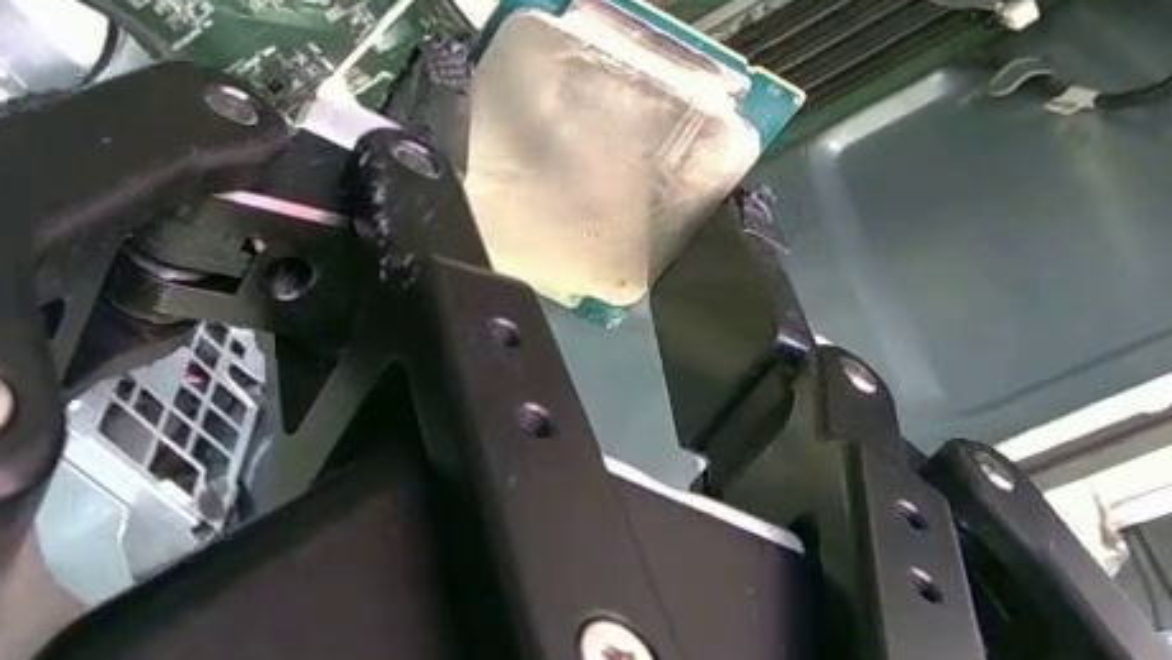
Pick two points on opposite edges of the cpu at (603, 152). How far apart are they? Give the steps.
Actual size ≈ 4.1 cm
Endpoints: (470, 76), (709, 213)
Size in pixels = √((709 - 470)² + (213 - 76)²) = 275 px
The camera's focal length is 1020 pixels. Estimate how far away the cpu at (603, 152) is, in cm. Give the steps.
Distance from the camera = focal length × actual size / size in pixels = 1020 × 4.1 / 275 = 15.2 cm
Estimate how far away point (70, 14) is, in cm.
32.7
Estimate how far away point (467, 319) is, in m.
0.087
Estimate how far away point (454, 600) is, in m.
0.068
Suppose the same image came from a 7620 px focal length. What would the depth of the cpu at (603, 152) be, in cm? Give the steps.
Distance from the camera = focal length × actual size / size in pixels = 7620 × 4.1 / 275 = 113.6 cm
